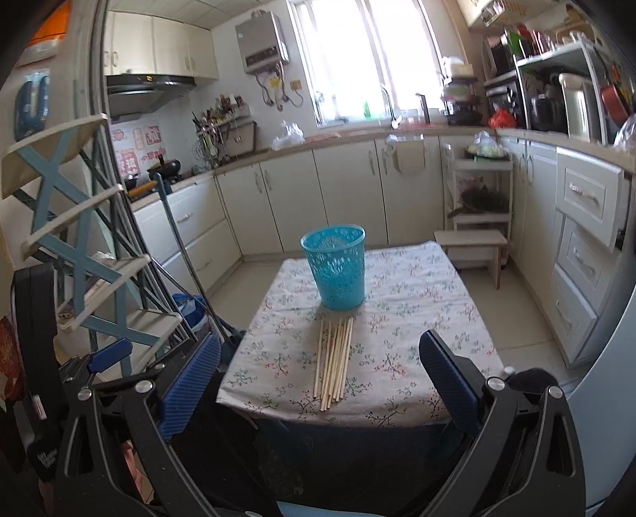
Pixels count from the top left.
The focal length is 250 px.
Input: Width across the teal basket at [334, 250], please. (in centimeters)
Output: 11.2cm
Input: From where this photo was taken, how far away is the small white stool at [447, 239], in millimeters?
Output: 1067mm
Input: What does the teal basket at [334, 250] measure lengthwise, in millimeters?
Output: 193mm
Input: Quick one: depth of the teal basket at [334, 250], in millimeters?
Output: 460mm
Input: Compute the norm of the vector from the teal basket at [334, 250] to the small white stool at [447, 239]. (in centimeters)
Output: 85.3cm
